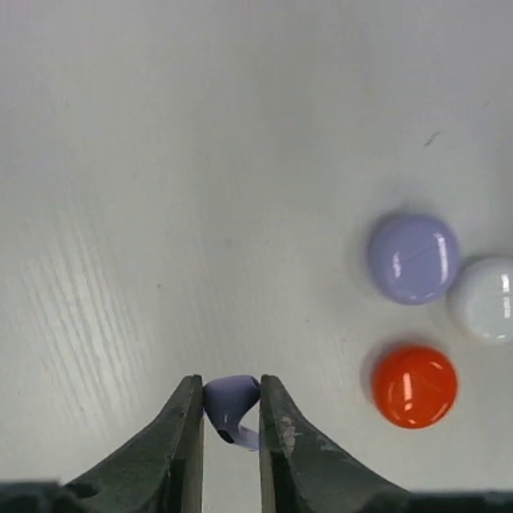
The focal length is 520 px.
- Cutting the photo along a vertical line between the lilac earbud near [229, 393] and the lilac disc near [413, 258], which half, right or left, would the lilac earbud near [229, 393] end up in?
= left
- Measuring horizontal pixel position from the image's left edge, is the lilac disc near [413, 258] farther from that edge than the lilac earbud near [229, 393]?
= yes
- Assuming the lilac earbud near [229, 393] and the lilac disc near [413, 258] were identical in real size, which would cover more pixels, the lilac earbud near [229, 393] or the lilac disc near [413, 258]?
= the lilac earbud
- Scanning this photo from top to bottom, which of the lilac disc near [413, 258] or the lilac earbud near [229, 393] do you reach last?
= the lilac earbud
- A robot must accept the correct claim about distance to the camera. Which does it accept: the lilac earbud near [229, 393] is nearer or the lilac disc near [413, 258] is nearer?
= the lilac earbud is nearer
